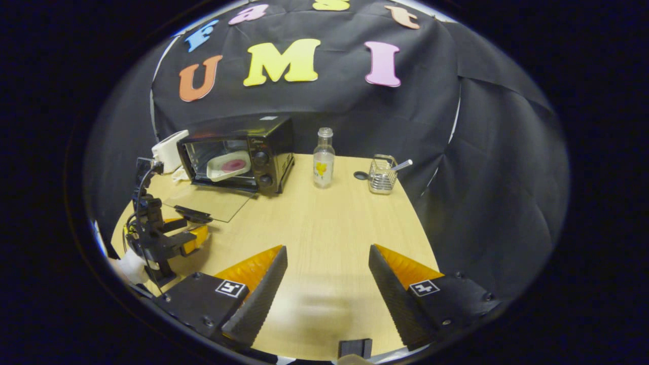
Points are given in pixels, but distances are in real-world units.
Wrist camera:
[request] Based on this photo, what's the distance between the spot at pixel (386, 188) and the spot at pixel (288, 70)?
[reply] approx. 704 mm
[request] Based on this photo, what's the distance between the spot at pixel (257, 166) and the spot at pixel (237, 126)?
[reply] approx. 183 mm
[request] Based on this photo, what's the distance between the spot at pixel (195, 189) and the spot at pixel (228, 164)?
[reply] approx. 202 mm
